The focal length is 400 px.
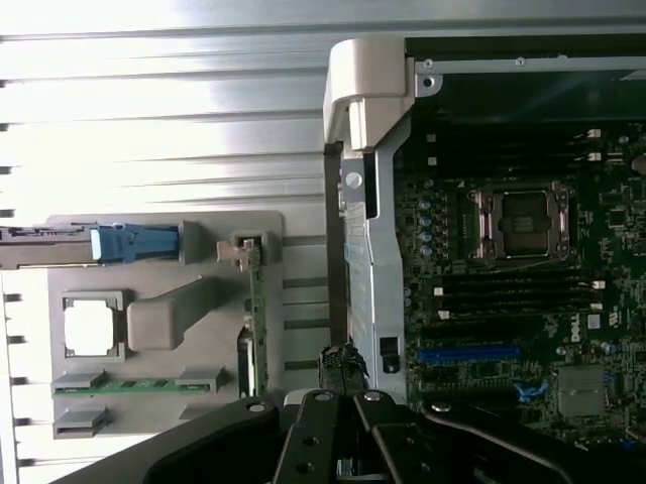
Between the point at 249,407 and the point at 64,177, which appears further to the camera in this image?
the point at 64,177

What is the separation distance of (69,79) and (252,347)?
1.005 feet

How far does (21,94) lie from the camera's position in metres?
0.370

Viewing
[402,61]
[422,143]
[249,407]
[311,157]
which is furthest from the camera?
[311,157]

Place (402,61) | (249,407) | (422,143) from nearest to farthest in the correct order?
1. (249,407)
2. (402,61)
3. (422,143)

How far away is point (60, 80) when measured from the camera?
0.369m

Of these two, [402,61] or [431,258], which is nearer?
[402,61]

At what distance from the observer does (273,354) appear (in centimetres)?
37.9

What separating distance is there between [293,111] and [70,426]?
1.146 ft

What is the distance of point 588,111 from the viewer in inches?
13.04

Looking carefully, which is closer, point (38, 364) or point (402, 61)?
point (402, 61)

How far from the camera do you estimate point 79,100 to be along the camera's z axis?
370 millimetres

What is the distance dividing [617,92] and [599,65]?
0.321 feet

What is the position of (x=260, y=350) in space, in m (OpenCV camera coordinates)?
(-0.049, 0.083, 0.316)

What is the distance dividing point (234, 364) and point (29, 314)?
0.202m

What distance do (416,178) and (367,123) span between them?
0.522 feet

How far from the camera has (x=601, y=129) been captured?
0.363 metres

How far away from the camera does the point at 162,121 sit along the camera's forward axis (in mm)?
372

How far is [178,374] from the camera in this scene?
1.229ft

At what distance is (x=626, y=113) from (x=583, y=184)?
66 millimetres

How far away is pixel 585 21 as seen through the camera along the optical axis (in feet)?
1.217

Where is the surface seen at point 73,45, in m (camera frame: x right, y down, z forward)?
(-0.234, -0.189, 0.368)

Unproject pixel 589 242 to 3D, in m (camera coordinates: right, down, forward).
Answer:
(0.250, -0.004, 0.368)
